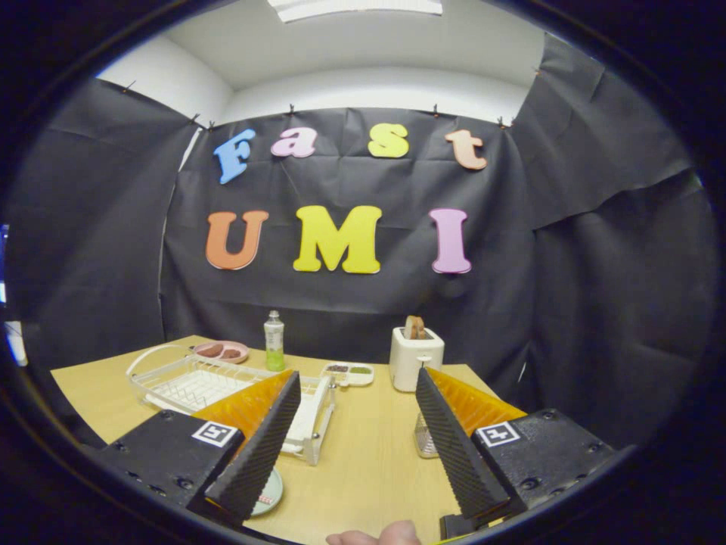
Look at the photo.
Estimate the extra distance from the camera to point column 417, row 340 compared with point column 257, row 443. ~0.54 meters
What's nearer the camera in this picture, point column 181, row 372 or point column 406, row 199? point column 181, row 372
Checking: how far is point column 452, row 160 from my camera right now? ~0.94 meters
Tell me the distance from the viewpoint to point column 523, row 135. ~0.78 meters
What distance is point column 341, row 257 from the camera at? ~0.94 meters
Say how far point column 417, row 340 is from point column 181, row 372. ~0.66 meters
